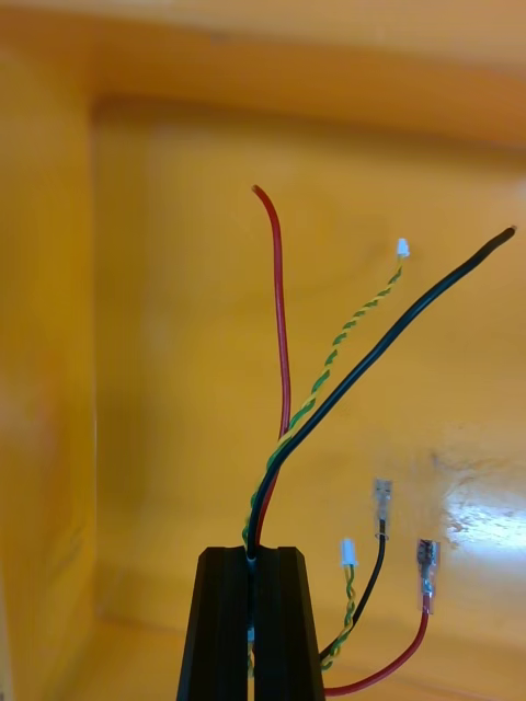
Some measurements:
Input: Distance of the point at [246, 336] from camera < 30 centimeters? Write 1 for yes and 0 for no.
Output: 1
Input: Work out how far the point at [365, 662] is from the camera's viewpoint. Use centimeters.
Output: The depth is 23.7 centimeters.
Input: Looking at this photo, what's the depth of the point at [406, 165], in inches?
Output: It's roughly 5.9 inches from the lens.
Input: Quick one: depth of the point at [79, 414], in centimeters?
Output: About 19.1 centimeters from the camera.
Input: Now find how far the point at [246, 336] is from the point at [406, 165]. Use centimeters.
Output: My estimate is 8.7 centimeters.
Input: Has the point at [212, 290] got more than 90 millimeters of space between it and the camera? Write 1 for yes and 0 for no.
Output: 1
